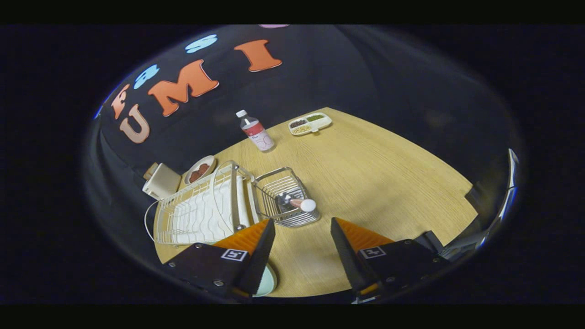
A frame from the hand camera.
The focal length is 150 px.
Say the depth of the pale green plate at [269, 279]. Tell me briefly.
17 cm.
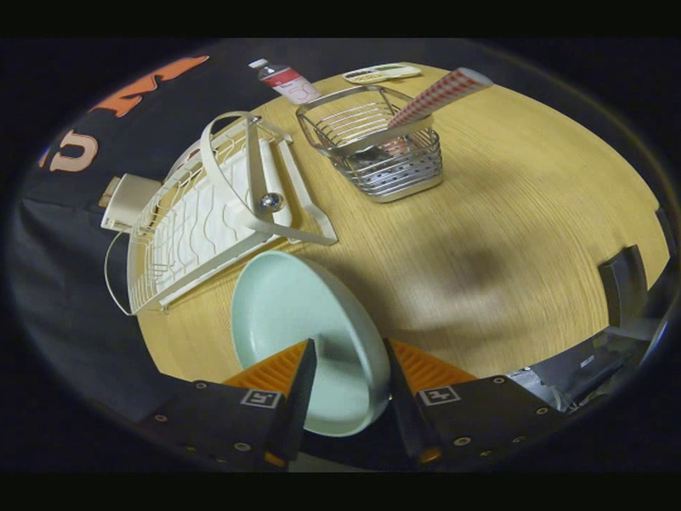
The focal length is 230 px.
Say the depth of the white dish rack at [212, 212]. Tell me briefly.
31 cm.
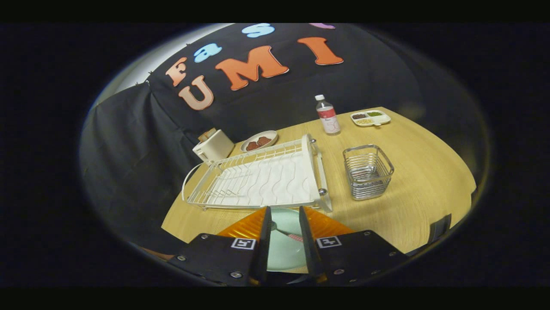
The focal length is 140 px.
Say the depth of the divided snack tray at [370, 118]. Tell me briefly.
43 cm.
